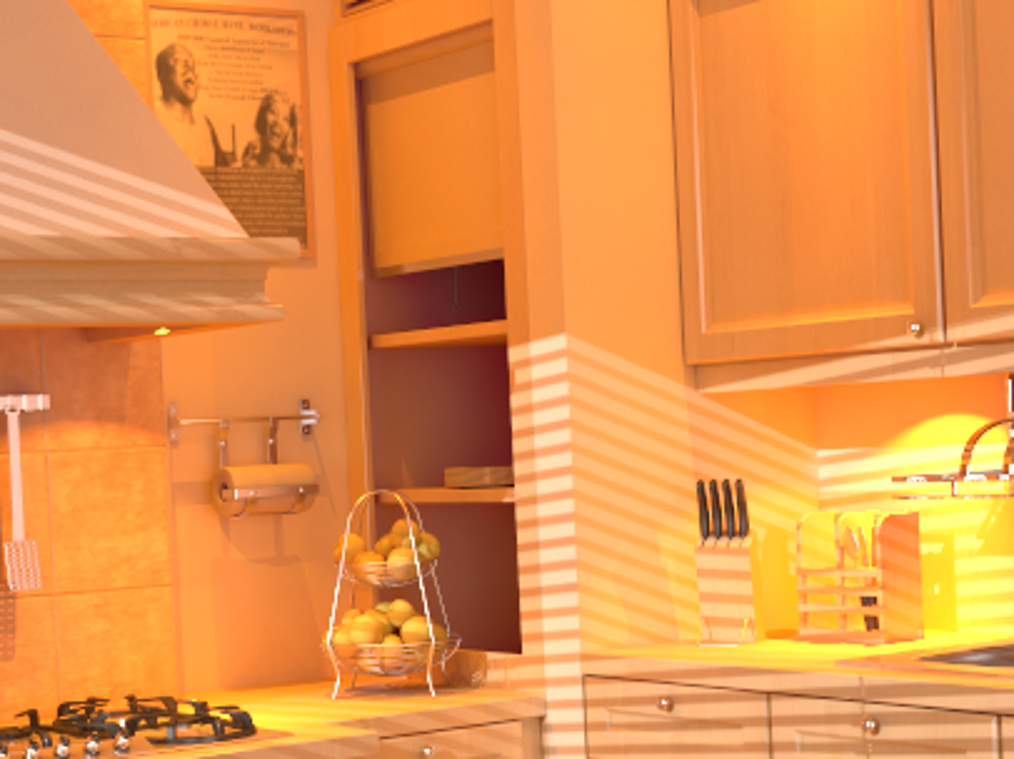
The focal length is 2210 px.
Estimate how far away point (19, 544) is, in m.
3.842
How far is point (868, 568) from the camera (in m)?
3.827
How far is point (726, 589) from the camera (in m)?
3.889
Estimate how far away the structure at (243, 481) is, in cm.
427.3
